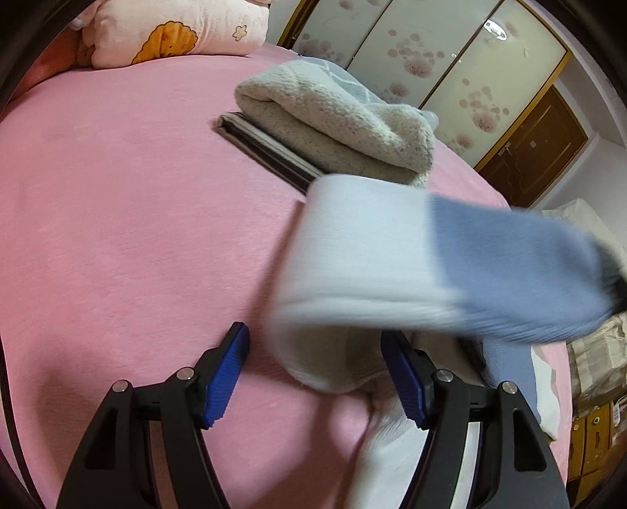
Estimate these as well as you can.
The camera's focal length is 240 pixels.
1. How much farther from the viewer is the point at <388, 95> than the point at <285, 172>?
~1361 mm
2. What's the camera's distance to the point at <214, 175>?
~177 mm
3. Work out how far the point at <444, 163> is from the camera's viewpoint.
~707 mm
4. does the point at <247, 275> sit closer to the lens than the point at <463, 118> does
Yes
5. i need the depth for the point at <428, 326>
~88 mm
